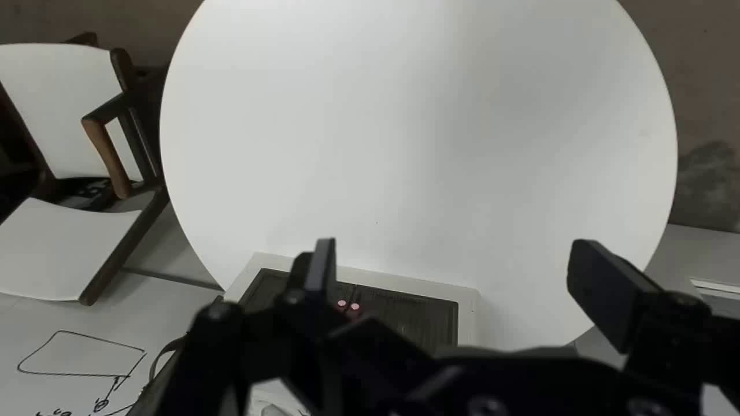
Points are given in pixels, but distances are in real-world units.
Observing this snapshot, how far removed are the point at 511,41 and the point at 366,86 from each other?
22.9 cm

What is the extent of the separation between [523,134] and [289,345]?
2.109ft

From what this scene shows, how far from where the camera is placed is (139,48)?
71.26 inches

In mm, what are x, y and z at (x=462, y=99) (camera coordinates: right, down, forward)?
(144, -175, 671)

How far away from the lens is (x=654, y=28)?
3.952 feet

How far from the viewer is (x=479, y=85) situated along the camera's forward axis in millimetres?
656

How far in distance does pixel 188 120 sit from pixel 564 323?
81.7cm

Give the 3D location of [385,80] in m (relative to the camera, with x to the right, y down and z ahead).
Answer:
(0.024, -0.207, 0.682)

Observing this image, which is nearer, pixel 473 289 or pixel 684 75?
pixel 473 289

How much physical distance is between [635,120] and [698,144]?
0.94 m

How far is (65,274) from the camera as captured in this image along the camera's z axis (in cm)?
119.1

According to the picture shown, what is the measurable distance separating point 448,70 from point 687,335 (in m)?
0.61

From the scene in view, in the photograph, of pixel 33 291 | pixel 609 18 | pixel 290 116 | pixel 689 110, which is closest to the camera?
pixel 609 18

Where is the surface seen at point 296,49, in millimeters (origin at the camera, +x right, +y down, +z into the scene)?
(-121, -260, 692)

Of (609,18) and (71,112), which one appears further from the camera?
(71,112)

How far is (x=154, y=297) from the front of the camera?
3.938 ft

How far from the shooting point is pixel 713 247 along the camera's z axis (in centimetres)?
132.3

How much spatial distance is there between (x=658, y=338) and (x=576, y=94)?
625 mm

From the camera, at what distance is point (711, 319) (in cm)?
11.3

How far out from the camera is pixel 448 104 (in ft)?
2.23

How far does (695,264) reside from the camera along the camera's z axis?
1250mm

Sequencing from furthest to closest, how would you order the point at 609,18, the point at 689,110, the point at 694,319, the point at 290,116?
the point at 689,110, the point at 290,116, the point at 609,18, the point at 694,319

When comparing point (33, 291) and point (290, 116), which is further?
point (33, 291)
